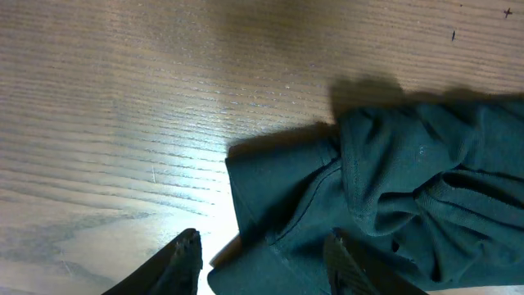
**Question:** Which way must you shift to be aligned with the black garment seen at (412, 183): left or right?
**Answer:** Right.

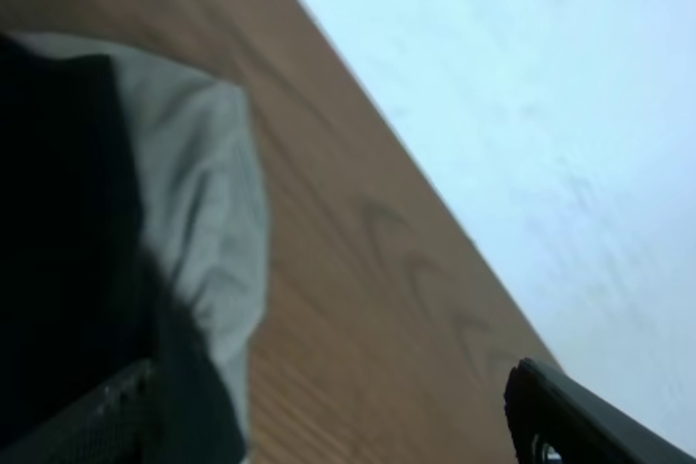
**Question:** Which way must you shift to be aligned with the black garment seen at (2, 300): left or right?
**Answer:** Left.

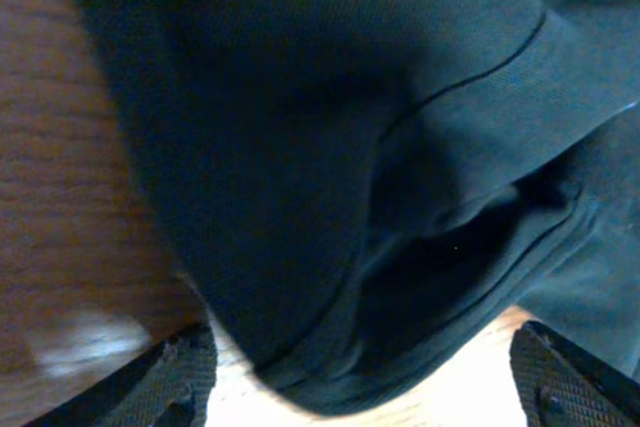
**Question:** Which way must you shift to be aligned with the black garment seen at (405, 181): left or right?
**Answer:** Right.

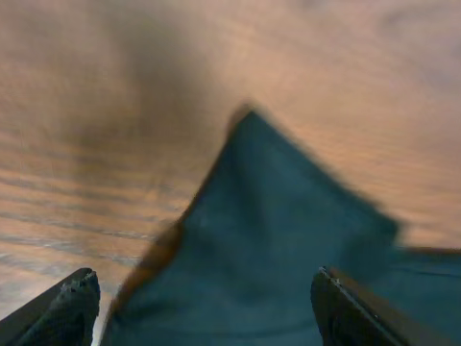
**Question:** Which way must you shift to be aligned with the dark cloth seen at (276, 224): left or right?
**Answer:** Right.

